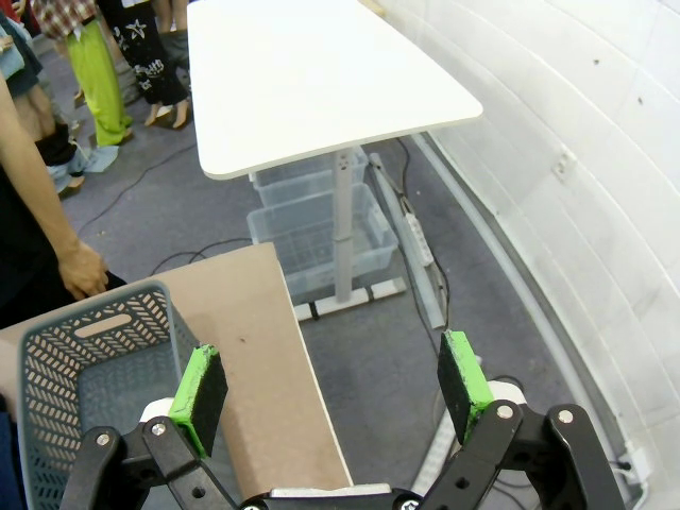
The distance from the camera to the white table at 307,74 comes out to 0.820 m.
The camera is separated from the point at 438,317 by 1.450 m.
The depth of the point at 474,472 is 0.071 m.
